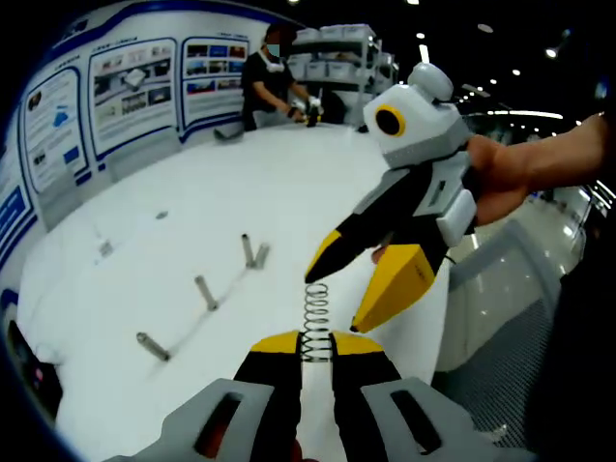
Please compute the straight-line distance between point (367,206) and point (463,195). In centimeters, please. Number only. 7.5
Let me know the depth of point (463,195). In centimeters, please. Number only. 8.9
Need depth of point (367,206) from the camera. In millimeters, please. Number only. 152
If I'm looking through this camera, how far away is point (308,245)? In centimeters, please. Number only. 34.8
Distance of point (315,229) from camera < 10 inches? No
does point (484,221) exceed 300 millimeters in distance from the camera No
